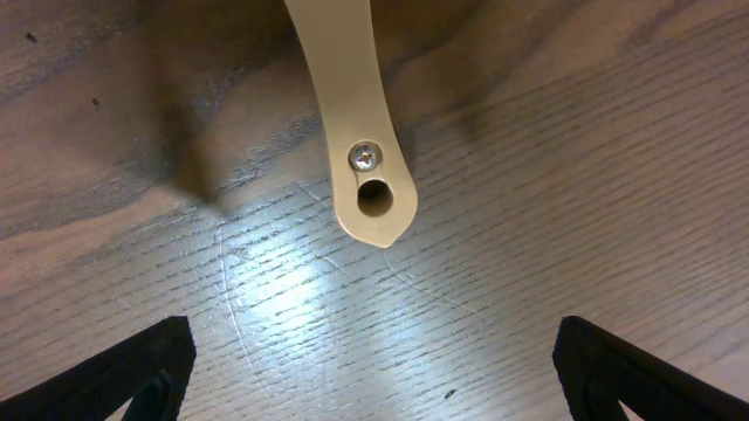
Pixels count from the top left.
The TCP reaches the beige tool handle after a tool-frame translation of 0 cm right, 3 cm up and 3 cm forward.
